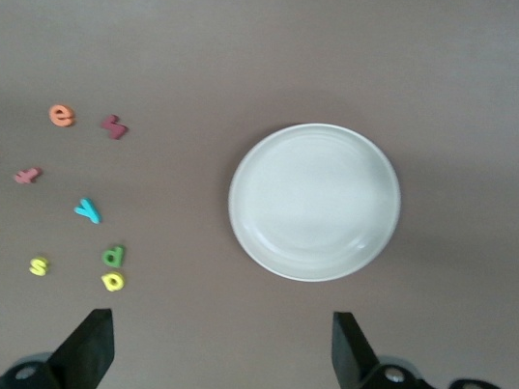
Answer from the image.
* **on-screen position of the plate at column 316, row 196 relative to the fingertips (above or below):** above
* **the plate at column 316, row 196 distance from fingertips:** 31 cm
